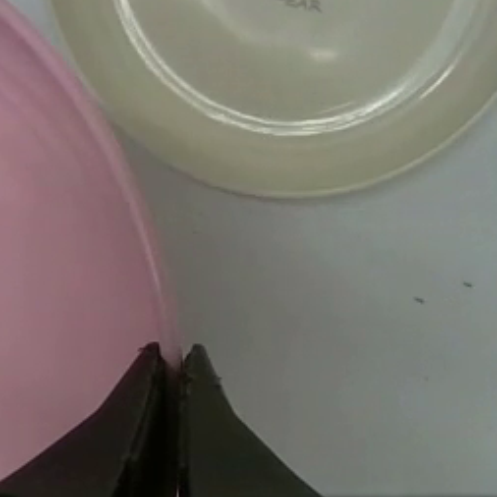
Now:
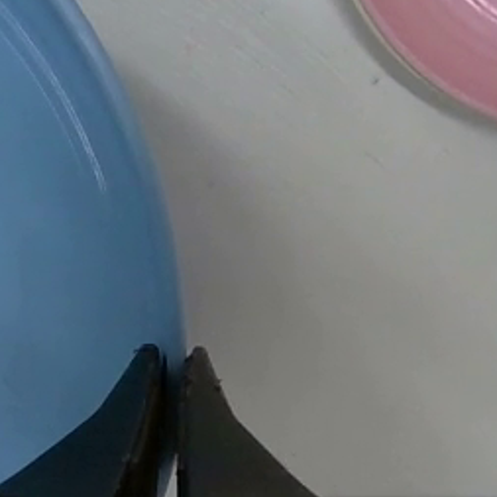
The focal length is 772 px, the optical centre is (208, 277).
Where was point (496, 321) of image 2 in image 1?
[352, 349]
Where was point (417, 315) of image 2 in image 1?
[280, 363]
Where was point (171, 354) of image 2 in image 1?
on the gripper
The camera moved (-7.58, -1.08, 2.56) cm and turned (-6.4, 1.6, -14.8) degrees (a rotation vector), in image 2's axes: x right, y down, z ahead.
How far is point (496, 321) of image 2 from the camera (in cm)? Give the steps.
Same point in image 1: (352, 349)
Lens distortion: small
Corrected for the turn = (352, 349) rotated by (6.4, -1.6, 14.8) degrees = (317, 295)
Disparity in x = 317 − 496 = -179 px
Pixels from centre = 317 − 208 = 109 px
Depth = (focal length × move right − pixels from centre × move ahead) / disparity = (772 × (-7.58) − 109 × 2.56) / (-179) = (-5851.76 − 279.04) / (-179) = -6130.8 / (-179) = 34.3 cm
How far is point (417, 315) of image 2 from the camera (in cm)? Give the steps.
Same point in image 1: (280, 363)
Lens distortion: small
Corrected for the turn = (280, 363) rotated by (6.4, -1.6, 14.8) degrees = (245, 290)
Disparity in x = 245 − 417 = -172 px
Pixels from centre = 245 − 208 = 37 px
Depth = (focal length × move right − pixels from centre × move ahead) / disparity = (772 × (-7.58) − 37 × 2.56) / (-172) = (-5851.76 − 94.72) / (-172) = -5946.48 / (-172) = 34.6 cm
